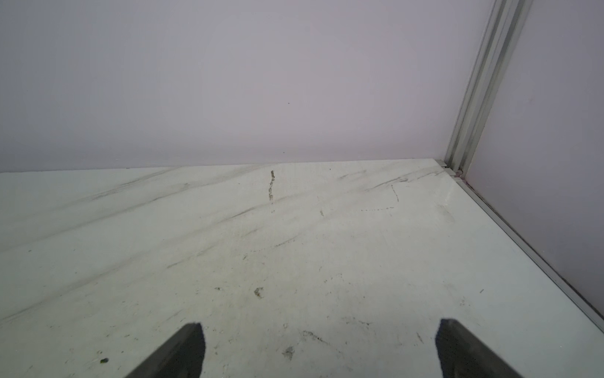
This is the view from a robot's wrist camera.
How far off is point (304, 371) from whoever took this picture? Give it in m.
0.175 m

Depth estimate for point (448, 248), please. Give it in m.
0.260 m

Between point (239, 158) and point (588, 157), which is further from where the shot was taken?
Point (239, 158)

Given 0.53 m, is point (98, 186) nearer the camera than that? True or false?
True

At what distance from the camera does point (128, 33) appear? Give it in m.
0.333 m

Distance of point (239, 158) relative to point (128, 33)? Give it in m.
0.204 m

